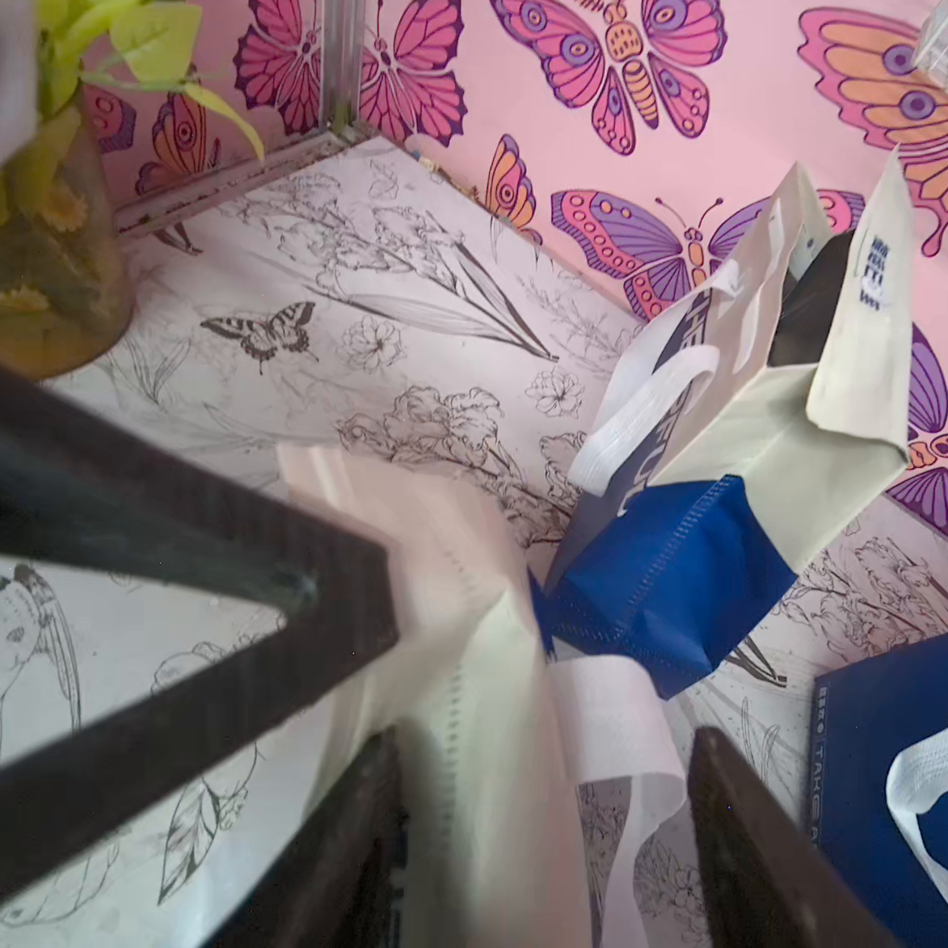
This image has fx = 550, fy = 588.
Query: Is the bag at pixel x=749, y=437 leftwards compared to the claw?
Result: No.
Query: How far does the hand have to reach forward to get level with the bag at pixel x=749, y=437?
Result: 6.3 inches.
